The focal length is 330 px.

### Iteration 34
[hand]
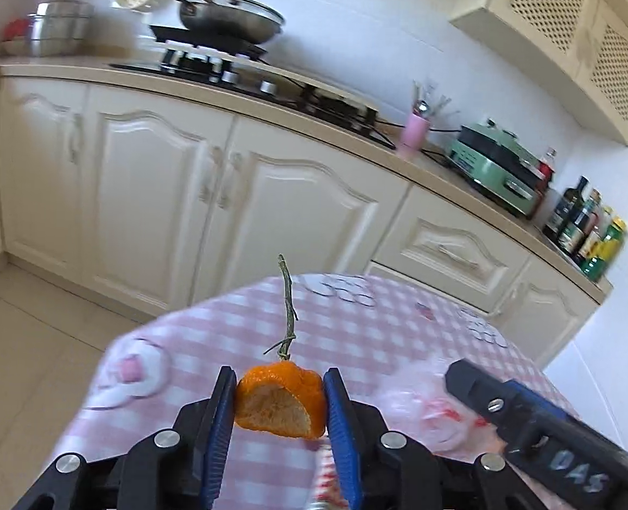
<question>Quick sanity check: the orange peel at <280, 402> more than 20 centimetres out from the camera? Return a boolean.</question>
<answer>false</answer>
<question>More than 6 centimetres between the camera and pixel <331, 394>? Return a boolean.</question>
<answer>true</answer>
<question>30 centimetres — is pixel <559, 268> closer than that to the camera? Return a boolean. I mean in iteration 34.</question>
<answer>false</answer>

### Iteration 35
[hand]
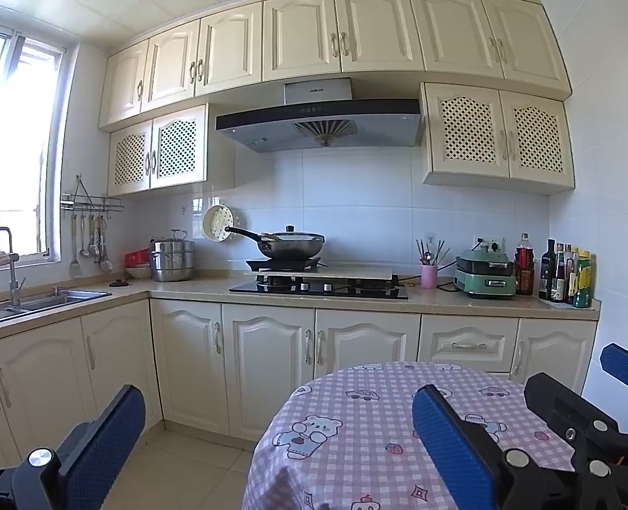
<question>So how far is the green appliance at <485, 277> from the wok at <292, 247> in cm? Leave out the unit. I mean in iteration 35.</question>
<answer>85.0</answer>
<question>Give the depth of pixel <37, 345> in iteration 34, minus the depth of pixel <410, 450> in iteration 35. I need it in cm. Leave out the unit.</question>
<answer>30.8</answer>
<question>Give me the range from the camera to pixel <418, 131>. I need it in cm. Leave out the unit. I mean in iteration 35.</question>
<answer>151.7</answer>
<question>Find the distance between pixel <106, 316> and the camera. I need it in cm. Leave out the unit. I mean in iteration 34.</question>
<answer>96.5</answer>
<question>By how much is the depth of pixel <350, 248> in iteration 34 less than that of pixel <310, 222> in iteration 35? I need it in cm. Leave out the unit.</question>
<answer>104.3</answer>
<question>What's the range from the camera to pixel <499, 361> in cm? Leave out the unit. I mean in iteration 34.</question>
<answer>32.9</answer>
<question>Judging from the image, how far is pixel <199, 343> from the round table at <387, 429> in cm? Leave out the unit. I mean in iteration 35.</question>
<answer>111.3</answer>
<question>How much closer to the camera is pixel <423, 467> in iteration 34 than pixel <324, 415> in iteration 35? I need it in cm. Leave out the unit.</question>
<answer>48.5</answer>
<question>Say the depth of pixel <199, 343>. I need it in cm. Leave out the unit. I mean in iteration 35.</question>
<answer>140.2</answer>
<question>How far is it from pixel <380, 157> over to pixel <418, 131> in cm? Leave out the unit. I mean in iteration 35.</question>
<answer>28.9</answer>
